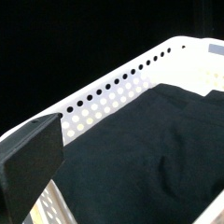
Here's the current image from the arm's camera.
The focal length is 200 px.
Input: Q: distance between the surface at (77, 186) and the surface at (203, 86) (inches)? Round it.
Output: 9
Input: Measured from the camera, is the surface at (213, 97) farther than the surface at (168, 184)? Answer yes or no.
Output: Yes.
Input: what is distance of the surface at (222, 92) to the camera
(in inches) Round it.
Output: 9
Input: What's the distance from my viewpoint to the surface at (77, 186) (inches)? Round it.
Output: 8
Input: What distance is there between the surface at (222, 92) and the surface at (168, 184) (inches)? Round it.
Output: 5
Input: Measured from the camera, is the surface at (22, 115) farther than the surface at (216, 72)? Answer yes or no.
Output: Yes.
